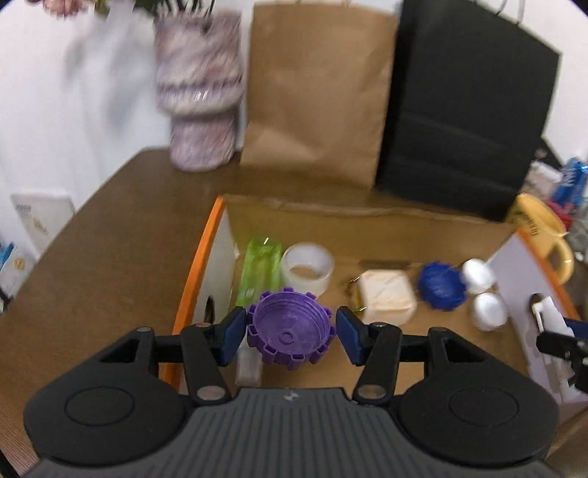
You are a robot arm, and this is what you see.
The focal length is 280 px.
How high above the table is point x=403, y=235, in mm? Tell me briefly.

Relative to the table, the height of point x=403, y=235 is 43 millimetres.

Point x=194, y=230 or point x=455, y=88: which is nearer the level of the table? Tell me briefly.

The one that's lower is point x=194, y=230.

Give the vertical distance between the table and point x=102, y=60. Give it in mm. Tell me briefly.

Relative to the table, the height of point x=102, y=60 is 196 millimetres.

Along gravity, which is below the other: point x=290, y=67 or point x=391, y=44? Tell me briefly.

Of point x=290, y=67 and point x=391, y=44, point x=290, y=67 is lower.

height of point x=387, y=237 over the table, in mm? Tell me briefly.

Relative to the table, the height of point x=387, y=237 is 39 millimetres.

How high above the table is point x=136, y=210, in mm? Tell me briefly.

Relative to the table, the height of point x=136, y=210 is 0 millimetres.

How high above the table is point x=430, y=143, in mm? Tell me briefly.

Measured up from the table, point x=430, y=143 is at 94 millimetres.

